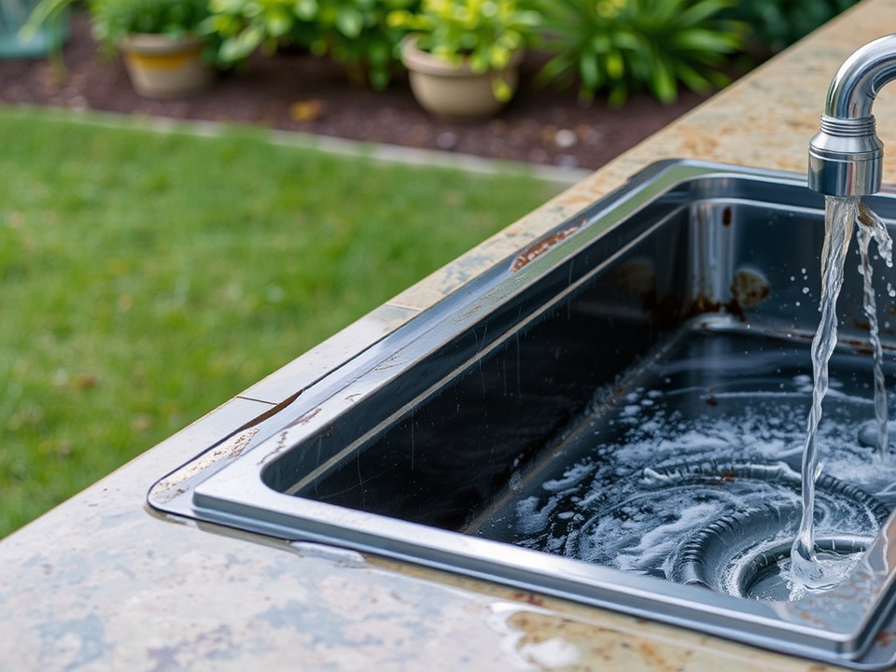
Looking at the running water stream located at x=826, y=340 and the sink rim, what sits nearer the lens is the sink rim.
In camera coordinates, the sink drain located at x=716, y=525 has a depth of 36.8in.
The photo places the sink basin at a depth of 41.3in.
From the sink drain located at x=716, y=525 to the running water stream located at x=826, y=340 it is 3.9in.
From the viewpoint of this photo, the spot at x=547, y=370 is 40.0in away.
In this image, the depth of the spot at x=686, y=408 is roughly 41.5in.
The distance from the camera to the spot at x=72, y=523 is 31.0in.
